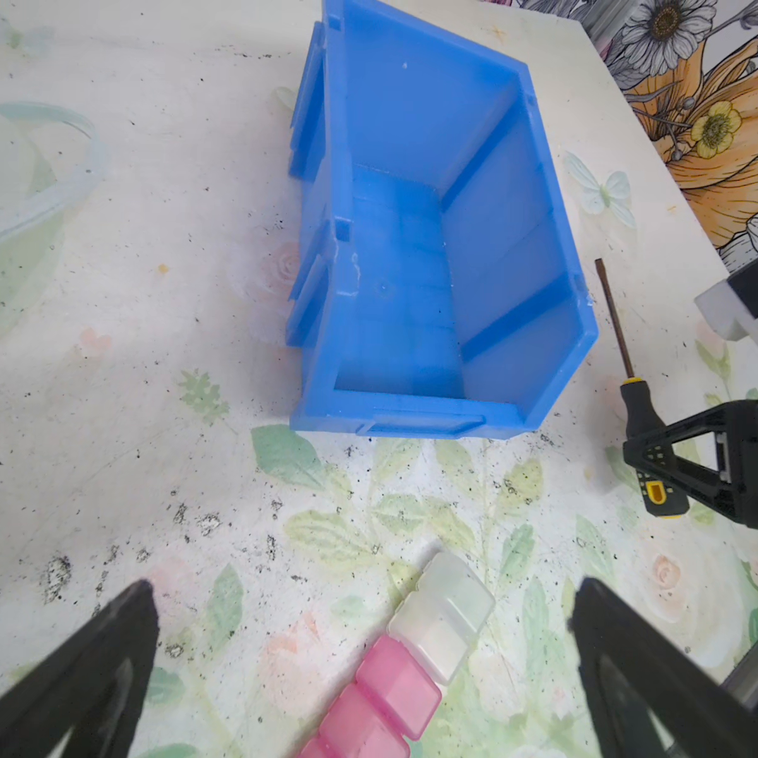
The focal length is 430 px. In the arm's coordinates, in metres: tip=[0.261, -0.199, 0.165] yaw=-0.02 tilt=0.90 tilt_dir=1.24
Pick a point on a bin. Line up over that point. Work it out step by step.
Bin: pixel (498, 216)
Spot straight below the gripper: (271, 575)
Gap right in the image ≈ 0.131 m
Gap up in the image ≈ 0.216 m
Image right, in the arm's axes = (cos(yaw), sin(yaw)) = (cos(-0.02), sin(-0.02)) = (1.000, -0.020)
Image up, in the arm's axes = (-sin(yaw), cos(yaw)) = (0.020, 1.000)
Move = gap right * image right + gap up * image up = 0.131 * (1.000, -0.020) + 0.216 * (0.020, 1.000) = (0.135, 0.213) m
New position = tip + move = (0.261, -0.199) + (0.135, 0.213) = (0.396, 0.014) m
Length of the move = sqrt(0.135^2 + 0.213^2) = 0.252 m
Already lined up (within 0.02 m)? 0.252 >= 0.02, so no
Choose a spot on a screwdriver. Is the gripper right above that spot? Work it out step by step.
Screwdriver: pixel (633, 393)
Spot straight below the gripper: (271, 575)
Gap right in the image ≈ 0.257 m
Gap up in the image ≈ 0.115 m
Image right, in the arm's axes = (cos(yaw), sin(yaw)) = (cos(-0.02), sin(-0.02)) = (1.000, -0.020)
Image up, in the arm's axes = (-sin(yaw), cos(yaw)) = (0.020, 1.000)
Move = gap right * image right + gap up * image up = 0.257 * (1.000, -0.020) + 0.115 * (0.020, 1.000) = (0.259, 0.110) m
New position = tip + move = (0.261, -0.199) + (0.259, 0.110) = (0.520, -0.089) m
Length of the move = sqrt(0.259^2 + 0.110^2) = 0.281 m
Lined up (within 0.02 m)? 0.281 >= 0.02, so no
